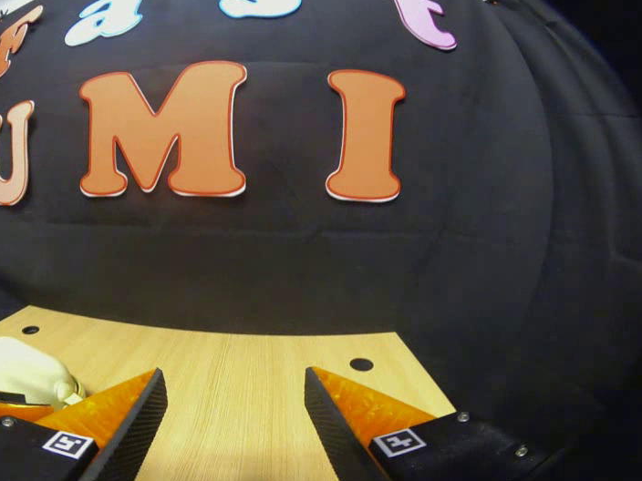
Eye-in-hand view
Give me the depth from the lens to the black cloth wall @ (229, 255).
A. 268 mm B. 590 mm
B
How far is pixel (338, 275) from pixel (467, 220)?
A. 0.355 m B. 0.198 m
A
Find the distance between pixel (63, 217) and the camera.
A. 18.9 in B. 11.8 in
A
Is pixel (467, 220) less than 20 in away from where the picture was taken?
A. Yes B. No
B
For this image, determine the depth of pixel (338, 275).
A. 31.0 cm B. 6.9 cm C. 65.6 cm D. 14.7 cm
C
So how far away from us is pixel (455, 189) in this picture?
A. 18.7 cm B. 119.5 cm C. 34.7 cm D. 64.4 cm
D
